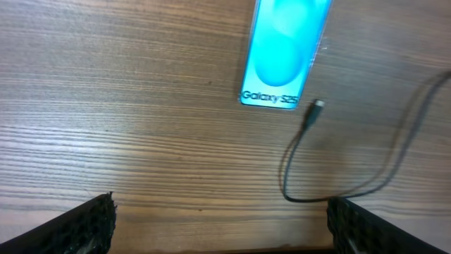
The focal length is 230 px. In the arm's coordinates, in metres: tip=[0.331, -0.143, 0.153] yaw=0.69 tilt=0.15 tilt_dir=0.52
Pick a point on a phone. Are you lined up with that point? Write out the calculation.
Phone: pixel (289, 22)
Spot straight below the gripper: (202, 86)
Error right in the picture ≈ 0.085 m
Error up in the picture ≈ 0.064 m
Picture right, in the arm's axes = (cos(yaw), sin(yaw)) = (cos(0.69), sin(0.69)) = (0.771, 0.637)
Picture up, in the arm's axes = (-sin(yaw), cos(yaw)) = (-0.637, 0.771)
Move = error right · picture right + error up · picture up = 0.085 · (0.771, 0.637) + 0.064 · (-0.637, 0.771) = (0.025, 0.103) m
New position = tip + move = (0.331, -0.143) + (0.025, 0.103) = (0.356, -0.040) m
Distance to move = √(0.025² + 0.103²) = 0.106 m
Lined up (within 0.02 m)? 0.106 ≥ 0.02, so no
